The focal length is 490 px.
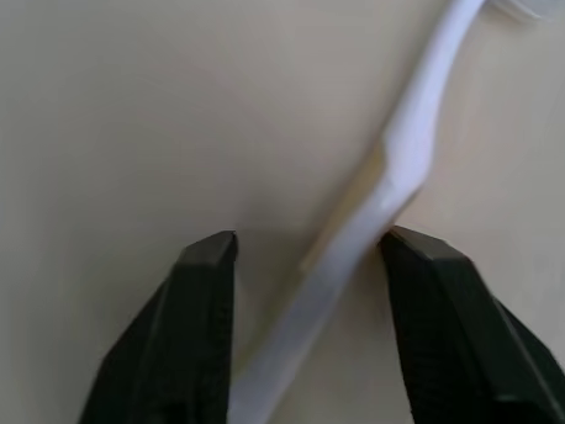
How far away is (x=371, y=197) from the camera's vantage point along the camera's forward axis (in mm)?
93

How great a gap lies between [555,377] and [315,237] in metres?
0.049

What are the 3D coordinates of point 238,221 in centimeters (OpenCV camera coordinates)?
(-0.9, 0.2, 10.2)

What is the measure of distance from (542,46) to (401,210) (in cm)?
4.4

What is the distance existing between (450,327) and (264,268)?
0.043 m

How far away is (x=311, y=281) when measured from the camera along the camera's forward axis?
0.094 meters

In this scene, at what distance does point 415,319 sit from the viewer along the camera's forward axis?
0.252 ft

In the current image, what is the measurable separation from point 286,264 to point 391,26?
0.054 metres

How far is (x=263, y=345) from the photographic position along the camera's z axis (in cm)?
9.4

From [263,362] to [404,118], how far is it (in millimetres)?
54

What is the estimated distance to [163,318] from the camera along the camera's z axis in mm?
67

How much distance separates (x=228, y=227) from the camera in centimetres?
10.2

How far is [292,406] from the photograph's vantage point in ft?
0.299

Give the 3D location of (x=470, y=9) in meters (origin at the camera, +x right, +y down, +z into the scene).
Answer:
(0.038, -0.041, 0.096)

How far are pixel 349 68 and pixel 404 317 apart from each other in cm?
5.2

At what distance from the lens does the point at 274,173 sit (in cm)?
10.1

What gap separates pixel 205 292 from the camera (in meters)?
0.070

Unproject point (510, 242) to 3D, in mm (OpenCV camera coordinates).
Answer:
(45, 6, 96)
